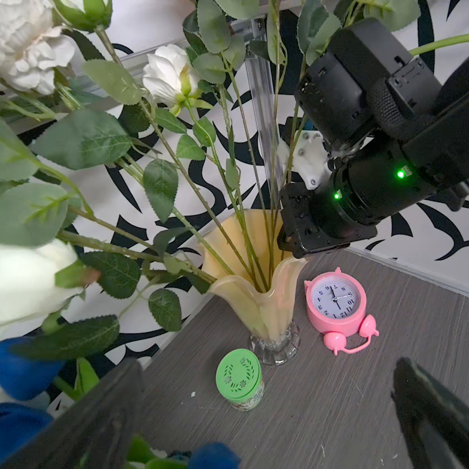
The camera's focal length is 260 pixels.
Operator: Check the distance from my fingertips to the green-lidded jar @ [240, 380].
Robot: Around 13.0 in to the green-lidded jar @ [240, 380].
